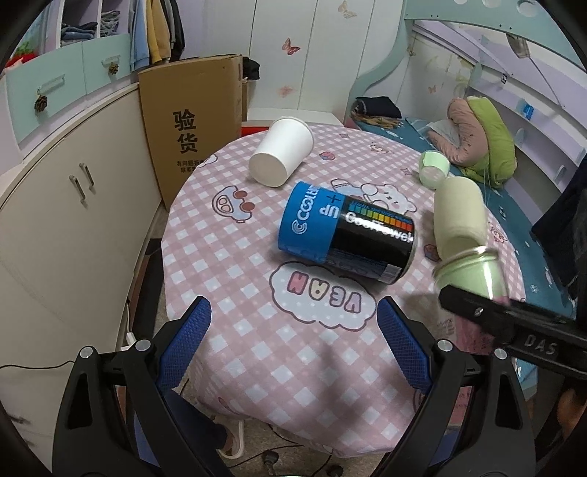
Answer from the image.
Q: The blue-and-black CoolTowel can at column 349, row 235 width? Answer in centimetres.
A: I'd say 5.8 centimetres.
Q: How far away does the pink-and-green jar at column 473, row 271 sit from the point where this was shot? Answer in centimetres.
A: I'd say 12.0 centimetres.
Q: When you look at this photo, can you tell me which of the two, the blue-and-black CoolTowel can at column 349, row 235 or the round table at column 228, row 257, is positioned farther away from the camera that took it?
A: I'd go with the round table.
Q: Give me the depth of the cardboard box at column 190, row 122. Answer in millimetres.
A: 823 millimetres, roughly.
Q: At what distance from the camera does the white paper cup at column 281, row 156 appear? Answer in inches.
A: Depth: 9.9 inches.
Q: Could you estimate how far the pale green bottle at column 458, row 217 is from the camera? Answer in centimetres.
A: 19.7 centimetres.
